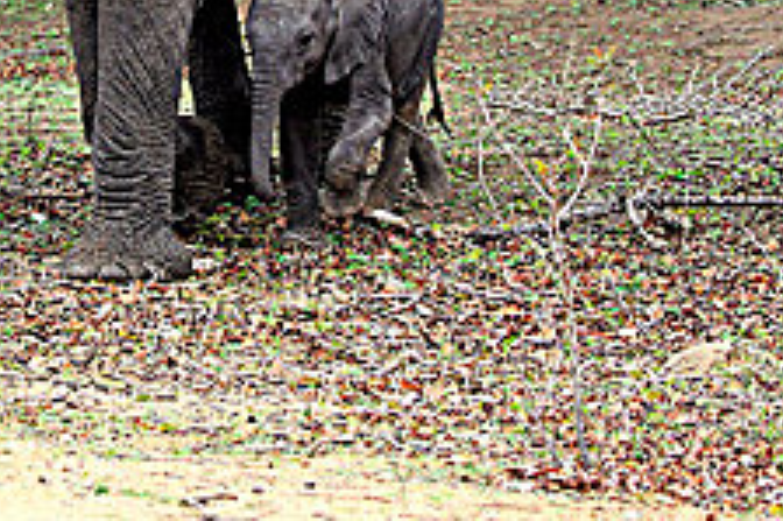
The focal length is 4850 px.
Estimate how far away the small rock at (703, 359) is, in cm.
1503.1
